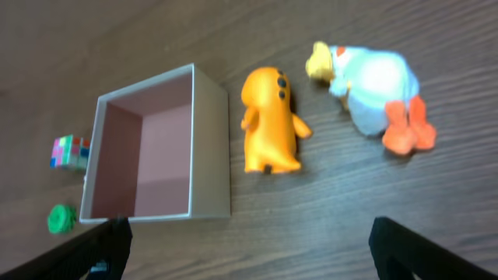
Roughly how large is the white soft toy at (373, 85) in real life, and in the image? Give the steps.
Physical size ≈ 15.2 cm
Endpoints: (337, 46), (431, 148)
Apparent size = √((431 - 337)² + (148 - 46)²) = 139 px
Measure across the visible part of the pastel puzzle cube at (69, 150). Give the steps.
Physical size ≈ 6.3 cm
Endpoints: (68, 168), (71, 135)
Apparent size = √((71 - 68)² + (168 - 135)²) = 33 px
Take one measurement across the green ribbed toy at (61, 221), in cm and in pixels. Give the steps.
Physical size ≈ 5.2 cm
Endpoints: (61, 204), (61, 232)
Apparent size = 232 - 204 = 28 px
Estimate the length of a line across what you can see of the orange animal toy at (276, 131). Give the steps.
Physical size ≈ 13.1 cm
Endpoints: (271, 67), (280, 172)
Apparent size = √((280 - 271)² + (172 - 67)²) = 105 px
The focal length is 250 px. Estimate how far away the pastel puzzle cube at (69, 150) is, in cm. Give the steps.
Depth = focal length × physical size / apparent size = 250 × 6.3 / 33 = 47.7 cm
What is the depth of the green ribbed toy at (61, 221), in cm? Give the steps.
Depth = focal length × physical size / apparent size = 250 × 5.2 / 28 = 46.4 cm
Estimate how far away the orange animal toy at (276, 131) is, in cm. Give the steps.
Depth = focal length × physical size / apparent size = 250 × 13.1 / 105 = 31.2 cm
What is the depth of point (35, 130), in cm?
65.9
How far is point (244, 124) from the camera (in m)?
0.288
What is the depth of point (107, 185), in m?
0.390
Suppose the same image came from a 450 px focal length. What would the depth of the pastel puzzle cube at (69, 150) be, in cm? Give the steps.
Depth = focal length × physical size / apparent size = 450 × 6.3 / 33 = 85.9 cm
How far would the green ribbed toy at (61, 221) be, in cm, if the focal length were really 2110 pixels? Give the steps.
Depth = focal length × physical size / apparent size = 2110 × 5.2 / 28 = 391.9 cm
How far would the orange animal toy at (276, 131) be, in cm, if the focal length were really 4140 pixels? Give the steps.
Depth = focal length × physical size / apparent size = 4140 × 13.1 / 105 = 516.5 cm
